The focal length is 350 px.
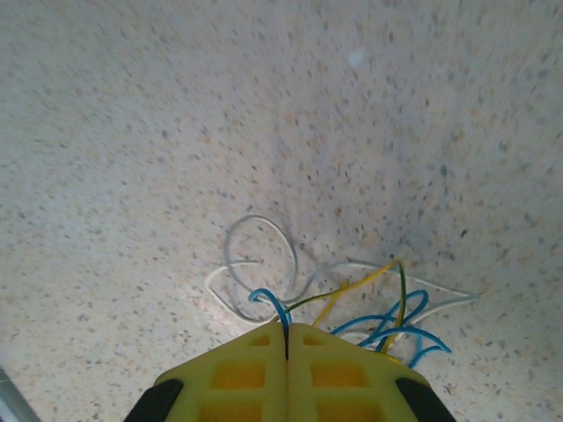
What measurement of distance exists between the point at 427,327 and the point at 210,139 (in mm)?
147

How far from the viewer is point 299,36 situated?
0.19 m

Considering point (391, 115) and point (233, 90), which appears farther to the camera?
point (233, 90)

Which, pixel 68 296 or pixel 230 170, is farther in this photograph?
pixel 68 296

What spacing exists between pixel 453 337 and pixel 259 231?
0.338ft

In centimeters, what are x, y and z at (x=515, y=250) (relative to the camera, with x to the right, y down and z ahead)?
(10.0, 1.5, 14.6)

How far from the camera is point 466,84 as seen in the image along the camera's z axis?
0.16 meters

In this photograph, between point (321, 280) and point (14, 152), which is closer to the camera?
point (321, 280)

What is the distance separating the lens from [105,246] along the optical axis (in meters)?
0.21

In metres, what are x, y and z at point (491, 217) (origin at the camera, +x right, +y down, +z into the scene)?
(0.091, 0.001, 0.150)

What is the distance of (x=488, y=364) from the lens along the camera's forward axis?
14.4 cm

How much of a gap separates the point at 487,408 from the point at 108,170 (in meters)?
0.24

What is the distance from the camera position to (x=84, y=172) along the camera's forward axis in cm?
22.2

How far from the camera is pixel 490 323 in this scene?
0.15 m

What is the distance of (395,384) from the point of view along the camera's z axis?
62mm

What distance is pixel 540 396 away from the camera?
138mm

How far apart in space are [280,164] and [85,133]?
5.44 inches
